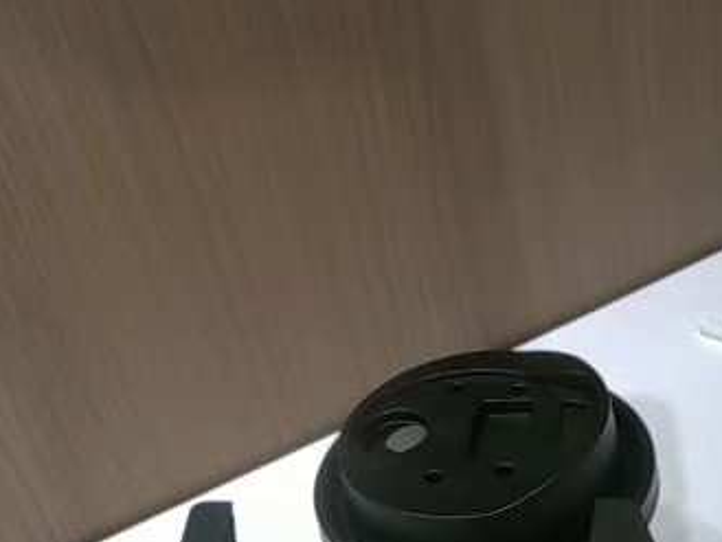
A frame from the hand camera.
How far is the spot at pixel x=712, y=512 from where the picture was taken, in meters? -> That's 0.318 m.
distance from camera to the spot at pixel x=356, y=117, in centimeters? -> Looks like 35.7 cm.
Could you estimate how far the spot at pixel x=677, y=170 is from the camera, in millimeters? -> It's 437 mm away.
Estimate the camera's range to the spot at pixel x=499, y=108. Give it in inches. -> It's about 15.0 in away.
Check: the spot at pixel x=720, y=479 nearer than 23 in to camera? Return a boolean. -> true
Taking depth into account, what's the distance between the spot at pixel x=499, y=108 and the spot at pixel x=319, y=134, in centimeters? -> 8.3 cm
